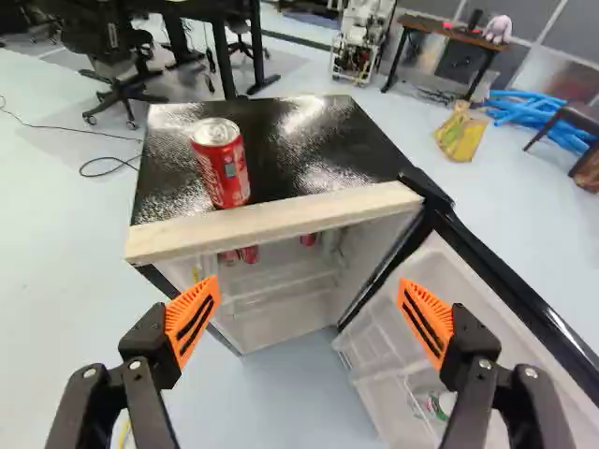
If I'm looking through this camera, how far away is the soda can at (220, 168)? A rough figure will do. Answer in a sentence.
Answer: It's roughly 26cm from the lens.
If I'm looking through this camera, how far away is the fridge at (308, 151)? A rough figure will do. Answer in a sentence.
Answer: It's roughly 42cm from the lens.
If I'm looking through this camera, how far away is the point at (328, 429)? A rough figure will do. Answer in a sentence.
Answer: It's roughly 77cm from the lens.
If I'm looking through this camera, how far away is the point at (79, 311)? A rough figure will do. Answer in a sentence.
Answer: It's roughly 92cm from the lens.
